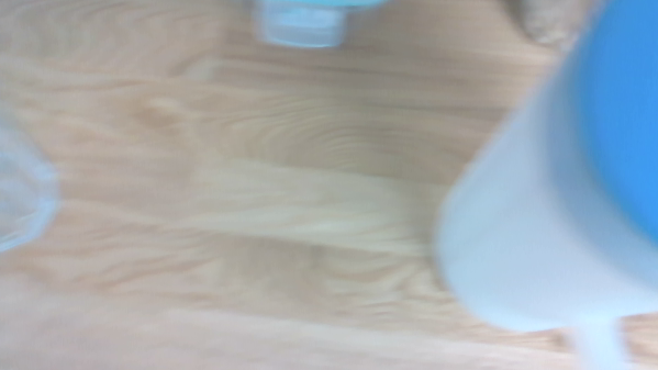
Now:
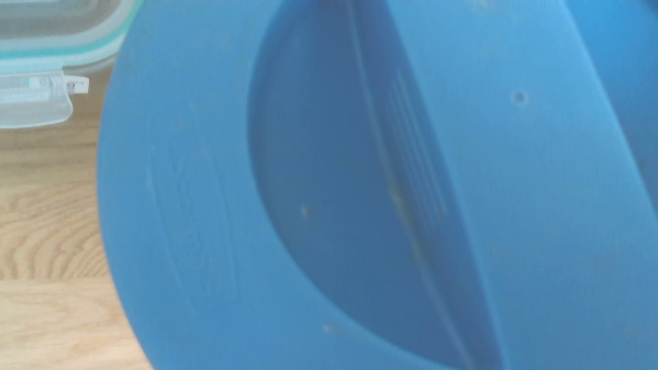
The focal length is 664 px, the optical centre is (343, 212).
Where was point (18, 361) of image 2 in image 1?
[254, 219]
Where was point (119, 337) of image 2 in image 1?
[332, 215]
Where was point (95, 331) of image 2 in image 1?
[312, 208]
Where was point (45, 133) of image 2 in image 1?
[288, 52]
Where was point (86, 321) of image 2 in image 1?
[306, 199]
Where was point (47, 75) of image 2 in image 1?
[325, 9]
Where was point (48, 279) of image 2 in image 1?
[282, 163]
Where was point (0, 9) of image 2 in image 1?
out of view
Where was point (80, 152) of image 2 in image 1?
[313, 71]
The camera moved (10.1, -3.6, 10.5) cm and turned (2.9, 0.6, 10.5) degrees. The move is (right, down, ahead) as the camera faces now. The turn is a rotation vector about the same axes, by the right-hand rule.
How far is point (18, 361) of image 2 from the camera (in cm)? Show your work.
In image 1: (254, 219)
Lens distortion: small
Without the rotation = (254, 219) rotated by (-2.9, -0.6, -10.5) degrees = (253, 269)
Parallax in x = 253 - 18 = 235 px
Pixels from centre = 253 - 343 = -90 px
Depth = (focal length × move right - pixels from centre × move ahead) / parallax = (664 × 10.1 - (-90) × 10.5) / 235 = (6706.4 - (-945)) / 235 = 7651.4 / 235 = 32.6 cm
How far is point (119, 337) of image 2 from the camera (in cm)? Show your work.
In image 1: (332, 215)
Lens distortion: small
Without the rotation = (332, 215) rotated by (-2.9, -0.6, -10.5) degrees = (329, 251)
Parallax in x = 329 - 119 = 210 px
Pixels from centre = 329 - 343 = -14 px
Depth = (focal length × move right - pixels from centre × move ahead) / parallax = (664 × 10.1 - (-14) × 10.5) / 210 = (6706.4 - (-147)) / 210 = 6853.4 / 210 = 32.6 cm
